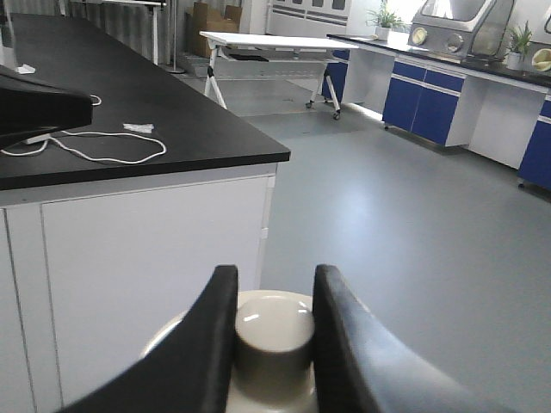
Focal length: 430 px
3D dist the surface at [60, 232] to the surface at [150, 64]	1.21 metres
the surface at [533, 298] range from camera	1.96 metres
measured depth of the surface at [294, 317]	0.12 metres
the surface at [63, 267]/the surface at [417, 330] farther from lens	the surface at [417, 330]
